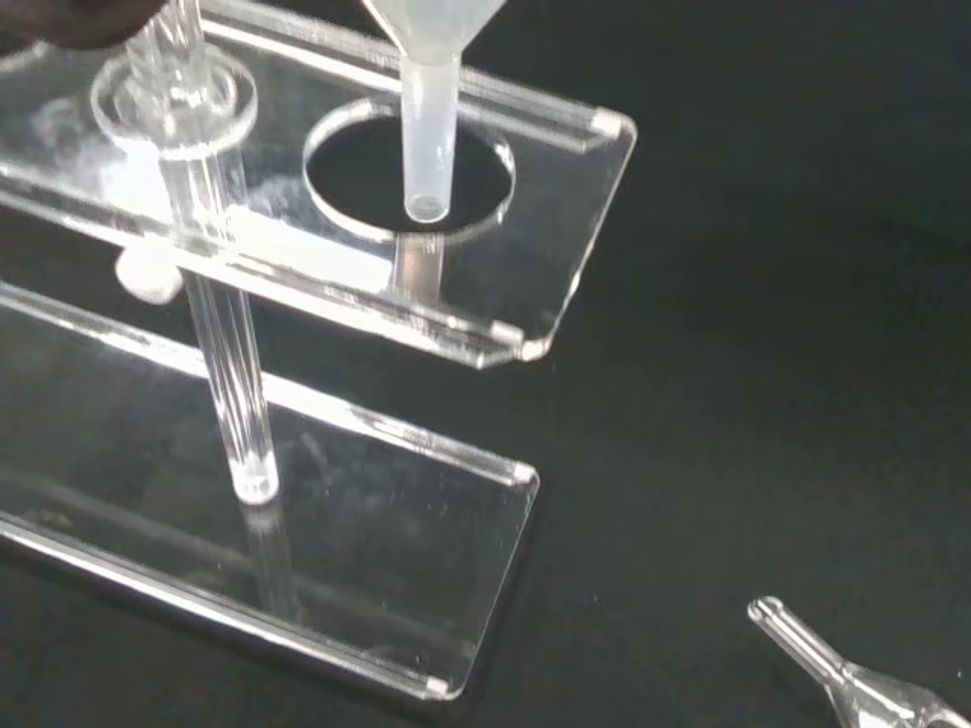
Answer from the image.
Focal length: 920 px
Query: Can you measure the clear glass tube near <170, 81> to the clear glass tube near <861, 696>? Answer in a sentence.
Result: The segment joining the clear glass tube near <170, 81> and the clear glass tube near <861, 696> has a length of 28.8 cm.
